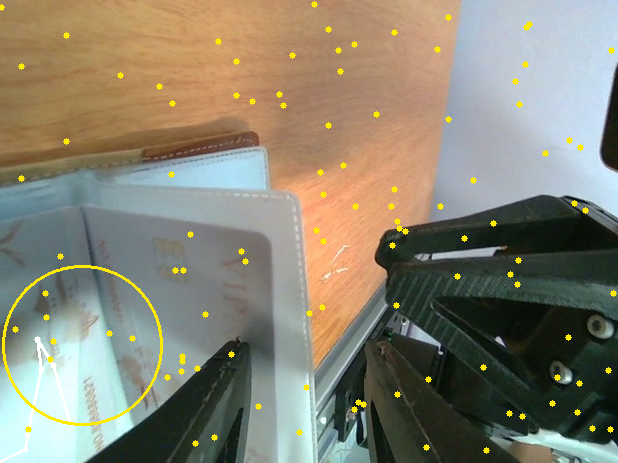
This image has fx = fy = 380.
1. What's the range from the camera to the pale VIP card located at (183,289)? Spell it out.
Ninety-two millimetres.
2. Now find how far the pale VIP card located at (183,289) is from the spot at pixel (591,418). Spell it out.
One hundred thirty-six millimetres.
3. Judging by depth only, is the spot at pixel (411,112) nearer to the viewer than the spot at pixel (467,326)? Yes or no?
No.
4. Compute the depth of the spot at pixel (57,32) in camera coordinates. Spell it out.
Ninety millimetres.
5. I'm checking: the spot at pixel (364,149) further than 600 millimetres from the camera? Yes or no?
No.
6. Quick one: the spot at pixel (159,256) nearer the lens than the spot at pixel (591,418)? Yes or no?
Yes.
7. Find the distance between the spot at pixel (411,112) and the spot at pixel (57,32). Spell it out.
Three hundred fifty-three millimetres.
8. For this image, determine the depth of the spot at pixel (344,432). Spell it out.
Three hundred forty-nine millimetres.
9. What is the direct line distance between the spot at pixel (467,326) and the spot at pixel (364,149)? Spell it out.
One hundred eighty-four millimetres.
